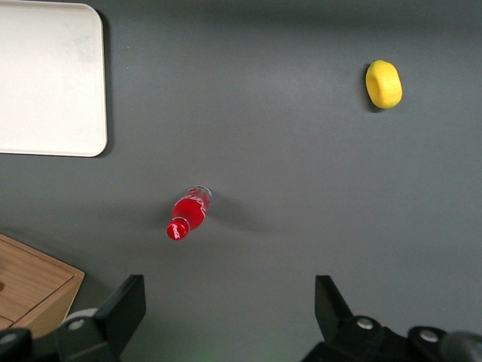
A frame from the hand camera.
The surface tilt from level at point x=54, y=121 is 1°.
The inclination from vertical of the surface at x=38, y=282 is 0°.
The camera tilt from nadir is 11°.
